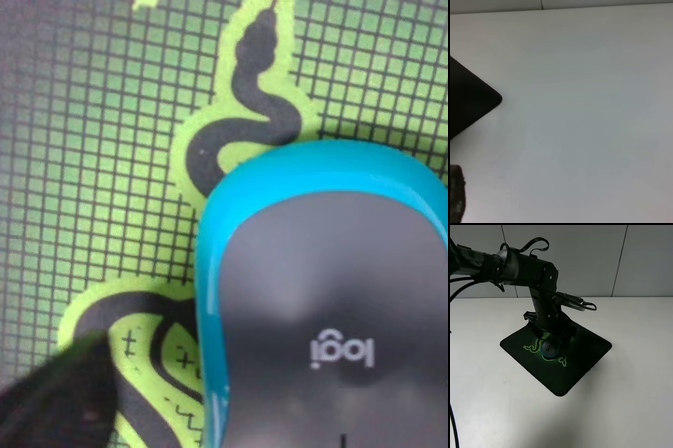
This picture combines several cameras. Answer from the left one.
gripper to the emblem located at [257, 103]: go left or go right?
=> left
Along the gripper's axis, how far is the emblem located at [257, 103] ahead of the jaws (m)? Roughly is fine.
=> 0.02m
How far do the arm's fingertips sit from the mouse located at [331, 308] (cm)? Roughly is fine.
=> 3cm
